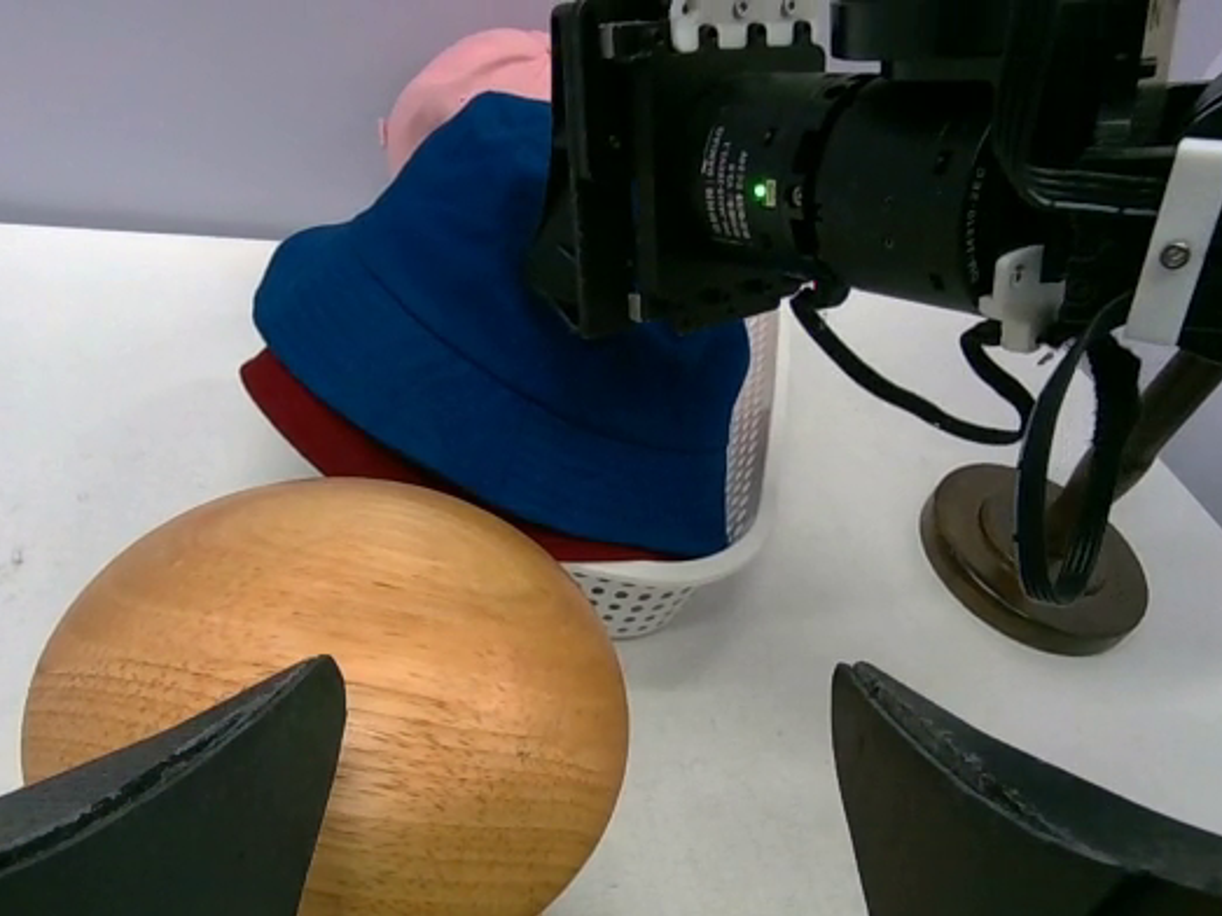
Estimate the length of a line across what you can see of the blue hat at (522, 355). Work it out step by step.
True size: about 20.7 cm
Opposite edges: (382, 197), (698, 554)
Size in pixels = sqrt((698 - 382)^2 + (554 - 197)^2) = 477 px
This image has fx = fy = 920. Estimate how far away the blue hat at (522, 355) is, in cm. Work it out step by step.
Distance from the camera = focal length * true size / size in pixels = 920 * 20.7 / 477 = 39.9 cm
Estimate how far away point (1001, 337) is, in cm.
22.3
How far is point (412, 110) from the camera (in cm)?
50.7
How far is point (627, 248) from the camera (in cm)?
30.3
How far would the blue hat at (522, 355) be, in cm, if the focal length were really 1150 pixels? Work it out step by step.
Distance from the camera = focal length * true size / size in pixels = 1150 * 20.7 / 477 = 49.9 cm
